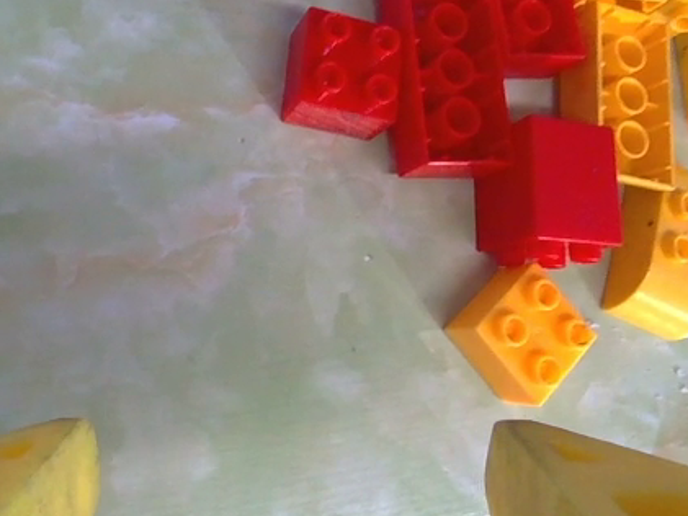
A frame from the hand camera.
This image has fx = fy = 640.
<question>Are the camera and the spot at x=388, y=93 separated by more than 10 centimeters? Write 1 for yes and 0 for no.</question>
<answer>1</answer>
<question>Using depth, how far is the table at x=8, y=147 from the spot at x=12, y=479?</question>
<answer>12.8 centimeters.</answer>
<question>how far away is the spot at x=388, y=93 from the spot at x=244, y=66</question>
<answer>4.7 centimeters.</answer>
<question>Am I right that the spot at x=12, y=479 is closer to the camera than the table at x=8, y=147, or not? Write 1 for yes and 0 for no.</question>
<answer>1</answer>
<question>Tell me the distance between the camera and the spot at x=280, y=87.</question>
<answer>20.2 centimeters.</answer>
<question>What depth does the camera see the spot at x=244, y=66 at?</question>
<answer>19.9 centimeters.</answer>
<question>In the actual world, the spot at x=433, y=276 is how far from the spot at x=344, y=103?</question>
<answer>6.5 centimeters.</answer>
